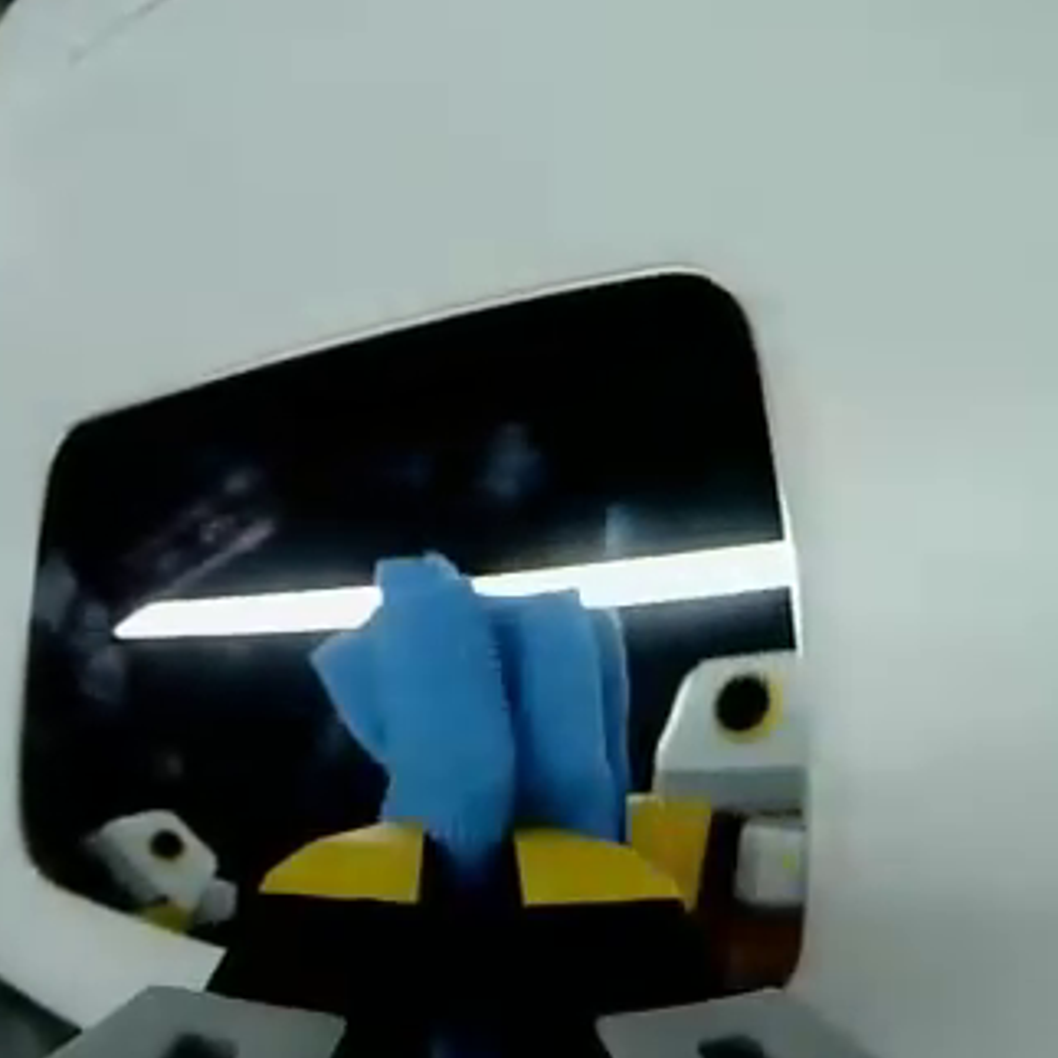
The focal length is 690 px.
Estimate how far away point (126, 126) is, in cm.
30.2
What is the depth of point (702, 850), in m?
0.112
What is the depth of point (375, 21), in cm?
23.2
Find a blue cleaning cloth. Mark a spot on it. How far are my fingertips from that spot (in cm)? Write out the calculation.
Where the fingertips would meet: pixel (491, 798), depth ≈ 12.8 cm
Blue cleaning cloth: pixel (486, 705), depth ≈ 10.9 cm
Forward = object depth − fingertip depth = 10.9 − 12.8 = -1.9 cm
Right of the fingertips ≈ -0.3 cm
Down from the fingertips ≈ -2.5 cm
Distance = √(forward² + right² + down²) = √((-1.9)² + (-0.3)² + (-2.5)²) = 3.2 cm
